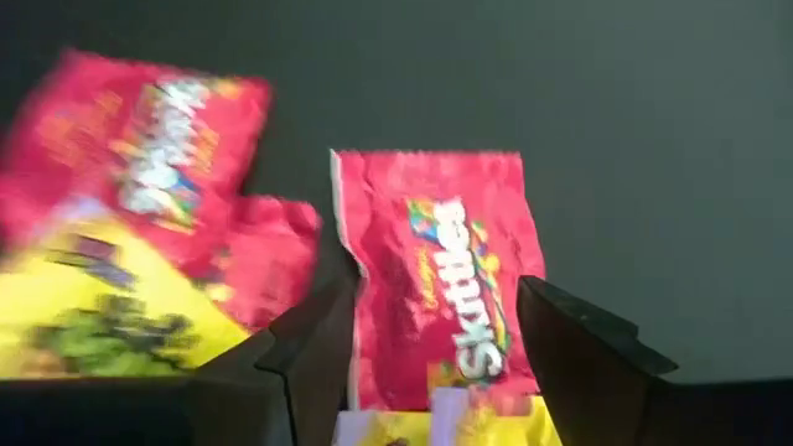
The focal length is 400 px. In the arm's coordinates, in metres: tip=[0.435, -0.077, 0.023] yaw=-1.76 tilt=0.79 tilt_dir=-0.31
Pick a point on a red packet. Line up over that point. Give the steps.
Red packet: pixel (452, 279)
Spot straight below the gripper: (428, 305)
Error right in the image ≈ 0.008 m
Error up in the image ≈ 0.009 m
Image right, in the arm's axes = (cos(yaw), sin(yaw)) = (cos(-1.76), sin(-1.76)) = (-0.188, -0.982)
Image up, in the arm's axes = (-sin(yaw), cos(yaw)) = (0.982, -0.188)
Move = error right · image right + error up · image up = 0.008 · (-0.188, -0.982) + 0.009 · (0.982, -0.188) = (0.007, -0.010) m
Target = tip + move = (0.435, -0.077) + (0.007, -0.010) = (0.442, -0.087) m
Length of the move = √(0.007² + (-0.010)²) = 0.012 m
Lined up to begin with (within 0.02 m)? 0.012 < 0.02, so yes
